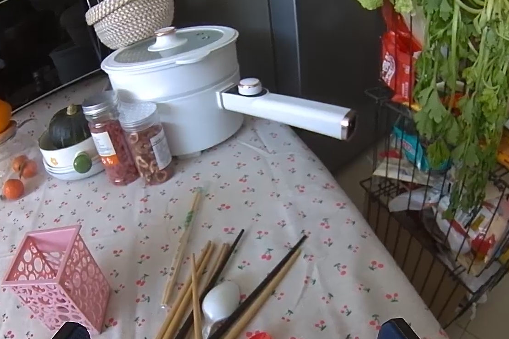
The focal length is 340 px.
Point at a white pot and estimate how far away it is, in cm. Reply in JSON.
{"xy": [188, 70], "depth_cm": 45.5}
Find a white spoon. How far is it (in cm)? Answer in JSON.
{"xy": [221, 301], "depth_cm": 34.0}
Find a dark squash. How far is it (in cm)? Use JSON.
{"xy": [68, 130], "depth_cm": 52.9}
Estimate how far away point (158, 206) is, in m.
0.489
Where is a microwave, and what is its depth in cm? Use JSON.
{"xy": [23, 43], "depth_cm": 53.2}
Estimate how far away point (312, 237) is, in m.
0.407
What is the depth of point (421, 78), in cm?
26.9
